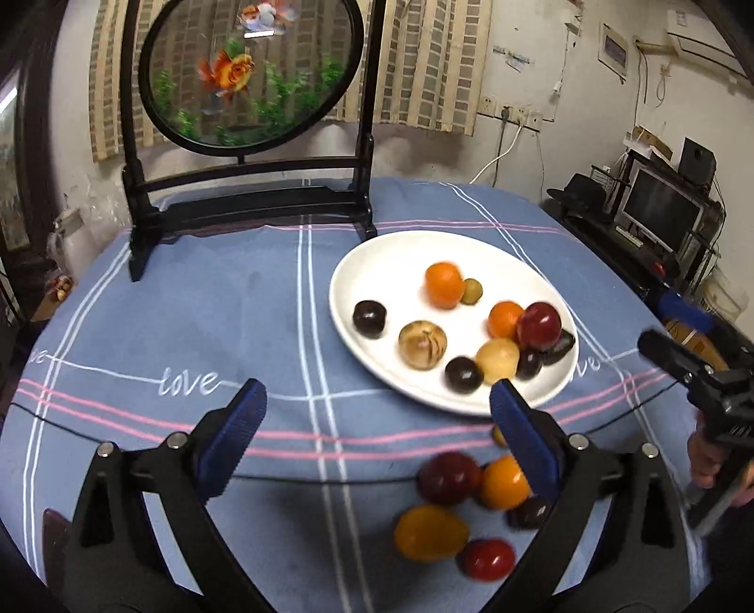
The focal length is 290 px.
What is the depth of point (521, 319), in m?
0.23
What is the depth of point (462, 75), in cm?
71.9
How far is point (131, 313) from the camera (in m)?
0.24
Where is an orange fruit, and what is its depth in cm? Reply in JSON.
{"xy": [504, 481], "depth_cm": 14.0}
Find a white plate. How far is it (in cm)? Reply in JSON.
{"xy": [377, 254], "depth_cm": 32.8}
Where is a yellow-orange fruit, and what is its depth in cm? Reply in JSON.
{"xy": [430, 532], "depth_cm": 11.6}
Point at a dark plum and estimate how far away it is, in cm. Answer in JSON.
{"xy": [369, 318], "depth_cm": 24.1}
